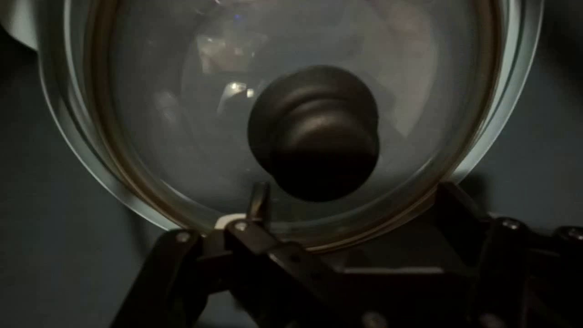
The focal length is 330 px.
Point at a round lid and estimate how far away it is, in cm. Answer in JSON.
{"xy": [211, 43], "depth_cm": 14.0}
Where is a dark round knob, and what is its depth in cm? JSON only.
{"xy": [314, 115], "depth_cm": 12.7}
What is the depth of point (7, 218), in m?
0.168
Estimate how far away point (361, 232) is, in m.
0.177
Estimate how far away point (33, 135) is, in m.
0.151
